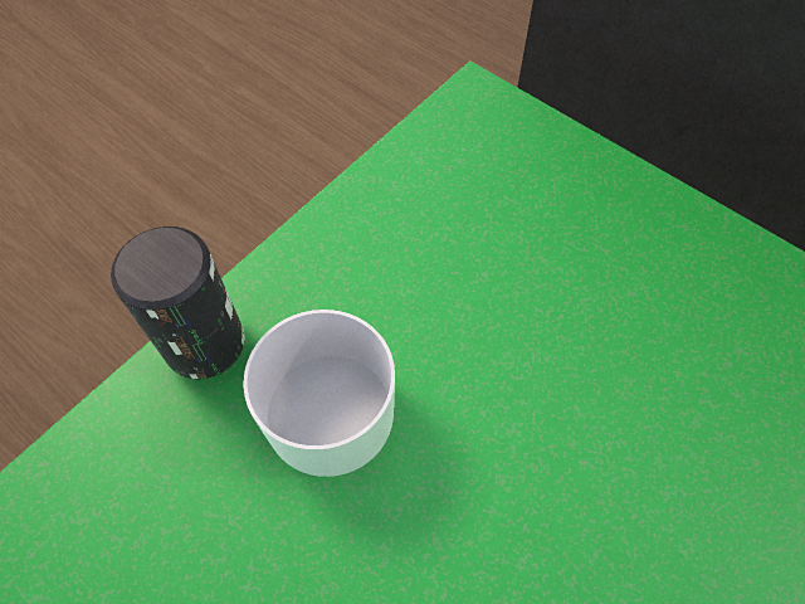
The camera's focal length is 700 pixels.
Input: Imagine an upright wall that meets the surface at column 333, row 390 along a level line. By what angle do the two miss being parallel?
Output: about 90°
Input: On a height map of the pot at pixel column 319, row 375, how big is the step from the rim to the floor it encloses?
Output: about 7.0 cm
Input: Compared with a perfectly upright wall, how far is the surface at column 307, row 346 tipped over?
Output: about 2°
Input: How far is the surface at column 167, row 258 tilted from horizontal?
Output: about 0°
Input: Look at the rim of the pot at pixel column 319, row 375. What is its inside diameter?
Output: about 9.8 cm
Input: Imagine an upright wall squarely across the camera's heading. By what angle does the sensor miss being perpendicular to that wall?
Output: about 29°
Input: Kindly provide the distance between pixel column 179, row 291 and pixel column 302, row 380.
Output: about 13.7 cm
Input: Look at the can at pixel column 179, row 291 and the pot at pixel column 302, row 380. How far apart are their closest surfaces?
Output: about 3.6 cm
